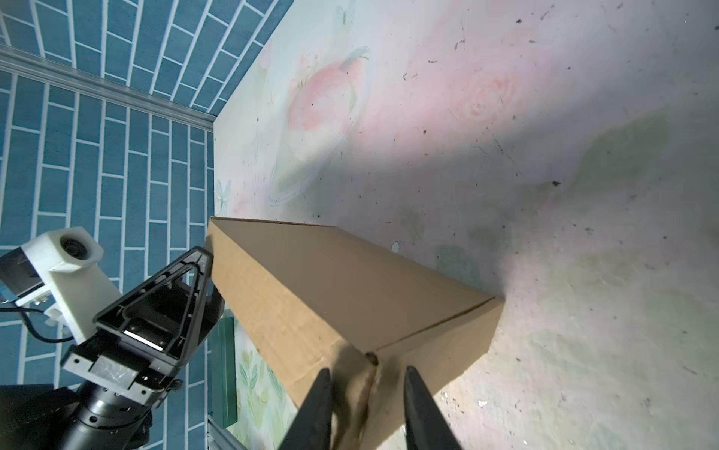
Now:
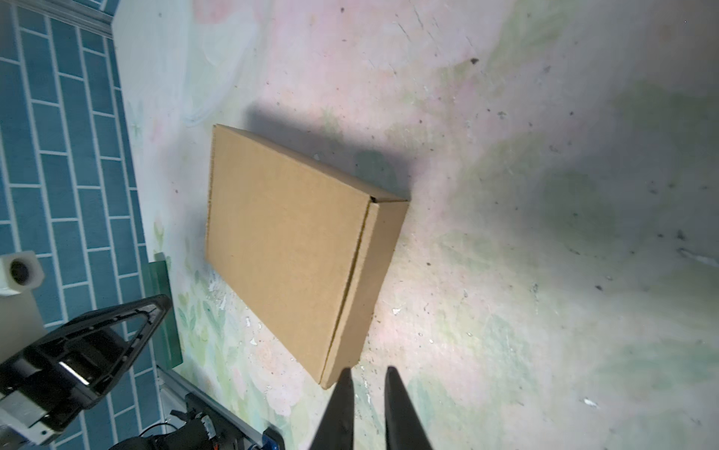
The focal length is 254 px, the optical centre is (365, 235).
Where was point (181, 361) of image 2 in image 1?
[236, 420]
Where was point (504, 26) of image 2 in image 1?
[584, 159]
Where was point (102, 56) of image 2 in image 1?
[202, 145]
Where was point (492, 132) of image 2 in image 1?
[581, 244]
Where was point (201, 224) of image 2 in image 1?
hidden
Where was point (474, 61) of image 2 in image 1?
[556, 183]
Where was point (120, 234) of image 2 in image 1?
hidden
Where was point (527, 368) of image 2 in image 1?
out of view
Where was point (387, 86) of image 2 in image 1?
[468, 194]
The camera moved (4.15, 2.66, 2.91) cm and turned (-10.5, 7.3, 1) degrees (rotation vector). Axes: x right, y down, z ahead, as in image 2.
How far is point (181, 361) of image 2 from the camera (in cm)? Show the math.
Same point in image 1: (236, 420)
Lens distortion: small, but non-square pixels can throw off triangulation
Estimated depth ≈ 50.2 cm
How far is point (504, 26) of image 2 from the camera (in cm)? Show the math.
Same point in image 1: (584, 159)
Lens distortion: small, but non-square pixels can throw off triangulation
Estimated depth ≈ 13.4 cm
